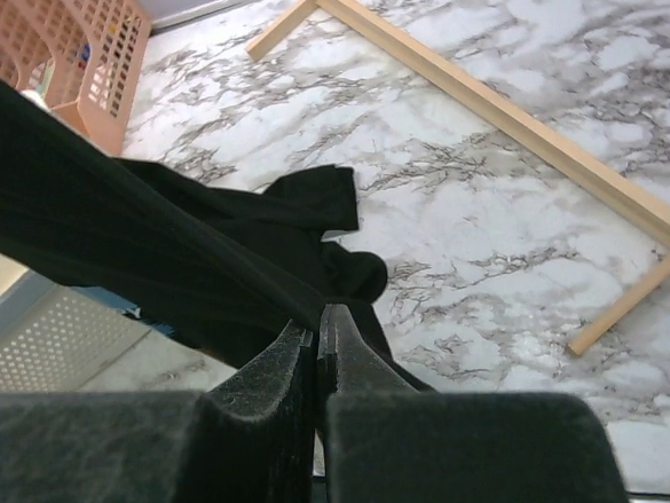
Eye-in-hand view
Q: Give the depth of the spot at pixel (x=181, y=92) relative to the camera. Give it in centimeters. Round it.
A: 74 cm.
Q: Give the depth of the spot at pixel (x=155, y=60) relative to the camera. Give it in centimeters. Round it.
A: 80 cm.
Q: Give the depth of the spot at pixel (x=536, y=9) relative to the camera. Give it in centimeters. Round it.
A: 55 cm.
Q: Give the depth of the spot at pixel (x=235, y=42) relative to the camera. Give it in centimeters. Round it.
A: 73 cm.
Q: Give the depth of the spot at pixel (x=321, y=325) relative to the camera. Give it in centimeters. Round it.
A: 12 cm.
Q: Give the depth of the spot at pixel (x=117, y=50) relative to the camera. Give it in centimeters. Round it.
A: 76 cm.
